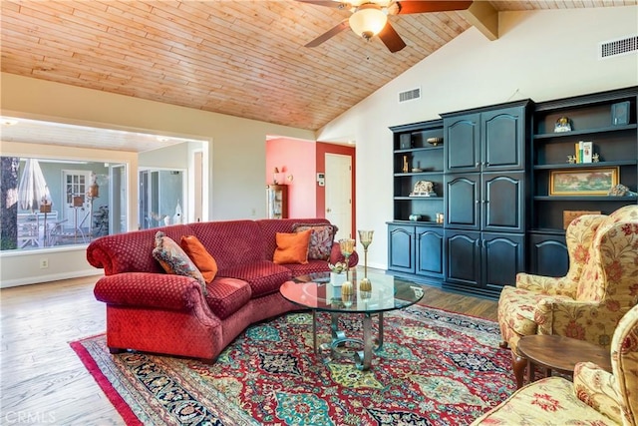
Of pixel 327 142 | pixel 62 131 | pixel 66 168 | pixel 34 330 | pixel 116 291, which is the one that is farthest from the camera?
pixel 327 142

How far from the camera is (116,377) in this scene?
2.30m

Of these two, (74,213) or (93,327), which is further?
(74,213)

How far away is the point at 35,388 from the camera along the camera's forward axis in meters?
2.19

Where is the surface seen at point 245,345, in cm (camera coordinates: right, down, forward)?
(-59, 107, 278)

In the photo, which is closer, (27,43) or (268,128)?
(27,43)

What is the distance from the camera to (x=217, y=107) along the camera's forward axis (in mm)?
5238

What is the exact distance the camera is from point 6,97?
11.7 ft

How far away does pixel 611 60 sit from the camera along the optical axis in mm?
3789

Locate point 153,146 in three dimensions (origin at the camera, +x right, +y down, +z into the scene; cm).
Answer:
(-292, -117, 605)

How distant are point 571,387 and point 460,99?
4391mm

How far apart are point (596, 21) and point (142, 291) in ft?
17.5

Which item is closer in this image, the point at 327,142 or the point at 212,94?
the point at 212,94

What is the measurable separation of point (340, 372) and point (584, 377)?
4.74 ft

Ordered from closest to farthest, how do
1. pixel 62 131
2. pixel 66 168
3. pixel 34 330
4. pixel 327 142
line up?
pixel 34 330 < pixel 62 131 < pixel 66 168 < pixel 327 142

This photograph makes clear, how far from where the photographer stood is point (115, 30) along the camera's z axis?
3424 millimetres

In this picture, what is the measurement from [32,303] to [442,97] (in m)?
5.97

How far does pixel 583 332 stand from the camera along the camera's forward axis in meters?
2.01

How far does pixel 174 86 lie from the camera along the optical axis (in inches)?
177

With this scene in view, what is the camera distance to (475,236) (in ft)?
14.3

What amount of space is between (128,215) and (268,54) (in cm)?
390

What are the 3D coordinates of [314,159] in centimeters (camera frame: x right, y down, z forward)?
(-9, -110, 703)

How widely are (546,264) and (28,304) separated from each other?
594 cm
